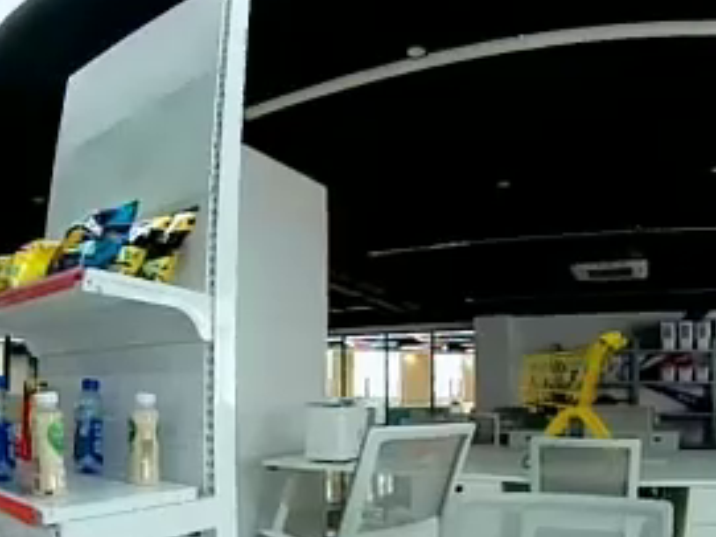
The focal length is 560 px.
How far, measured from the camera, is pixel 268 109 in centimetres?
321.3

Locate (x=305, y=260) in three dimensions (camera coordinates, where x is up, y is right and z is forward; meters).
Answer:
(0.054, -0.340, 3.624)

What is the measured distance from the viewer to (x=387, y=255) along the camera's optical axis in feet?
18.636

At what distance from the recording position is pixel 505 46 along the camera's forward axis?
2561 millimetres

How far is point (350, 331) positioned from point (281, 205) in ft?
8.938

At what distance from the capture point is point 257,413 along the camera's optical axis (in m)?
2.951

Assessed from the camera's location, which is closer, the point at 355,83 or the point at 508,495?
the point at 508,495

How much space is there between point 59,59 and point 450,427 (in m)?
2.672

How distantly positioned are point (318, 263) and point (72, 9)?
2.253 metres

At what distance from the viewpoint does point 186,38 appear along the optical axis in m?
1.266

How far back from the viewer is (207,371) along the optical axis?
1020mm

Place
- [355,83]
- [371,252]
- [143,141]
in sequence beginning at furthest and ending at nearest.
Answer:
[371,252] → [355,83] → [143,141]

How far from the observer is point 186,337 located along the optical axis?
104.2 centimetres

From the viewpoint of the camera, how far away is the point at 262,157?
3.401 metres

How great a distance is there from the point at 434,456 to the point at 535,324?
5.332 metres

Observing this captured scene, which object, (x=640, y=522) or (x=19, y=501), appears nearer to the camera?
(x=19, y=501)

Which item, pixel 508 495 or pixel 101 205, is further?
pixel 101 205

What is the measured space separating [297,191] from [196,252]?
2648mm

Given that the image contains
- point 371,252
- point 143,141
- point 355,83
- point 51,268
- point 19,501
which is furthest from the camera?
point 371,252

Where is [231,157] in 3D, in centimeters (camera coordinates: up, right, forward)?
(24.3, -26.3, 115.5)

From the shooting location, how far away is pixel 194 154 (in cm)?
115.5

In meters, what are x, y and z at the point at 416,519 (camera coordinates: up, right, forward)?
(-0.723, 0.182, 1.502)

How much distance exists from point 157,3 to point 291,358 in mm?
2155
